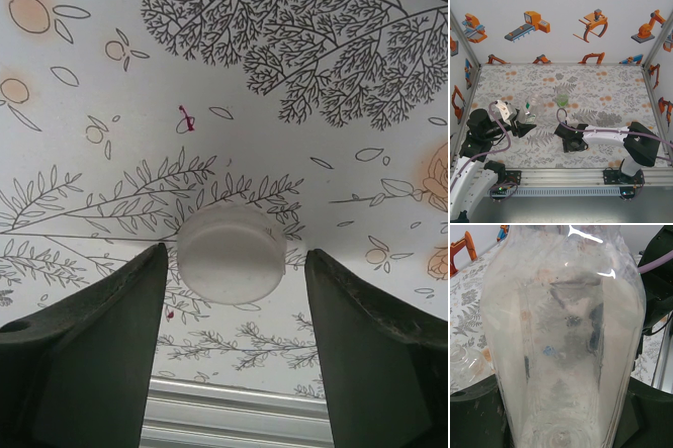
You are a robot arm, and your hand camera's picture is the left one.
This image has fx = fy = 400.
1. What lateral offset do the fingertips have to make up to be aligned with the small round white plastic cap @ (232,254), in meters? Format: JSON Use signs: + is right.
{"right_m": -0.001}
